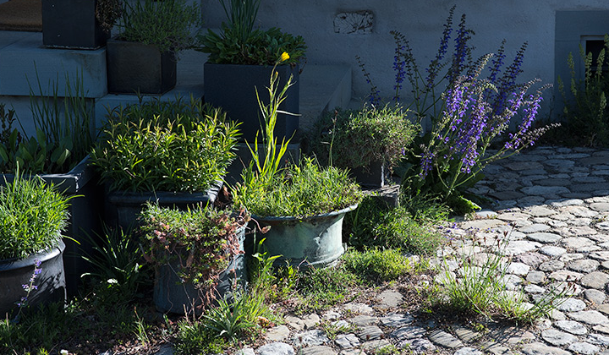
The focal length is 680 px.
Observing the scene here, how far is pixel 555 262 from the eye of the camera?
14.1ft

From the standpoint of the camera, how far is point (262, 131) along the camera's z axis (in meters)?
4.35

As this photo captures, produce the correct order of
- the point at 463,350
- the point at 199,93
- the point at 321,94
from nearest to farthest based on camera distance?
the point at 463,350 < the point at 199,93 < the point at 321,94

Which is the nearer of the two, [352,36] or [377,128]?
[377,128]

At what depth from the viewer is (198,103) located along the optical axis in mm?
4369

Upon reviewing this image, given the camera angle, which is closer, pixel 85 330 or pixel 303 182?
pixel 85 330

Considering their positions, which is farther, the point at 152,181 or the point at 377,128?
the point at 377,128

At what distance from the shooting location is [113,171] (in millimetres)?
3782

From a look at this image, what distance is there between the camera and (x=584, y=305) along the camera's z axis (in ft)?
12.3

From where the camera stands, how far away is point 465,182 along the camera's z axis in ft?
17.1

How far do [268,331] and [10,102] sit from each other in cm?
269

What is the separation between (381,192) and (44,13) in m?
2.61

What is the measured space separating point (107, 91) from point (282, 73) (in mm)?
1264

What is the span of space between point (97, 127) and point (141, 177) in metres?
1.20

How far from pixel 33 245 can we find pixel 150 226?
1.82ft

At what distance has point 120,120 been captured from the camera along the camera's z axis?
4.12 metres

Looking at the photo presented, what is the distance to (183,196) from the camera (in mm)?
3791

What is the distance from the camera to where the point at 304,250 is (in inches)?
154

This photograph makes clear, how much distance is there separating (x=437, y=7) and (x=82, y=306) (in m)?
4.82

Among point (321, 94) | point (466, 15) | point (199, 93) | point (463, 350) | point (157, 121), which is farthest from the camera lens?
point (466, 15)

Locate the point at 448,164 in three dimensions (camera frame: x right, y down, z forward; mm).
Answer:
(1070, -97, 5080)

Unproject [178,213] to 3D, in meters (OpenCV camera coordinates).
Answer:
(-0.64, 0.18, 3.49)

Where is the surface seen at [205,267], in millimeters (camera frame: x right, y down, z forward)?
(-482, 437, 3313)
